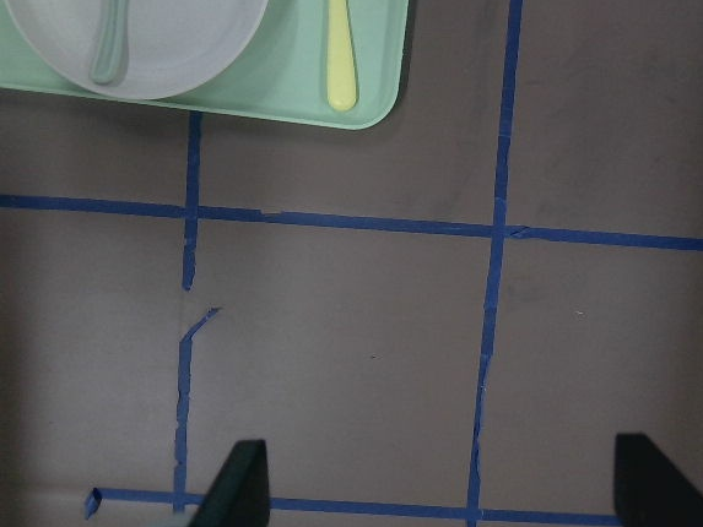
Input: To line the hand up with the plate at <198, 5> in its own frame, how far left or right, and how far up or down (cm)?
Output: left: 16.6 centimetres; up: 21.3 centimetres
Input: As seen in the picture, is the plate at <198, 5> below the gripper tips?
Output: no
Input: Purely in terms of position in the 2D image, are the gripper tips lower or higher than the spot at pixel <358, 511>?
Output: higher
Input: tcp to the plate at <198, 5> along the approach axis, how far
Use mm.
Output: 298 millimetres
